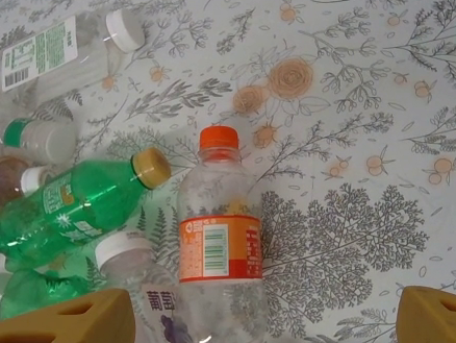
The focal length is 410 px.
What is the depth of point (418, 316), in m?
0.08
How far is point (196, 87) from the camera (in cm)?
38.1
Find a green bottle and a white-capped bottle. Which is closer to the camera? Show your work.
Green bottle: pixel (87, 201), depth: about 31.1 cm
White-capped bottle: pixel (82, 49), depth: about 38.8 cm
Compare the depths: 31.1 < 38.8
Closer to the camera: green bottle
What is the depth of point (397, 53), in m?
0.33
